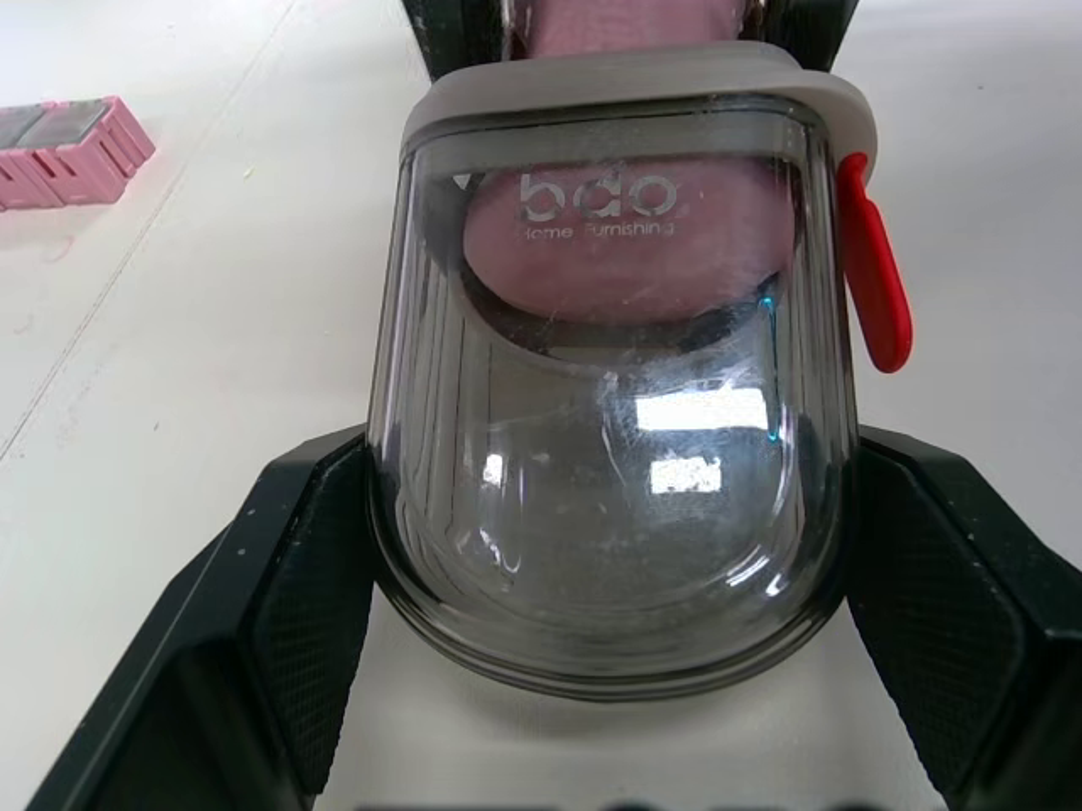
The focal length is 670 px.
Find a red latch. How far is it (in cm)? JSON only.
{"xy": [874, 271], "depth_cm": 9.7}
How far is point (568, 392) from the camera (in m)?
0.087
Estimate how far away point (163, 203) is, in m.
0.212
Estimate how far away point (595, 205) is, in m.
0.089
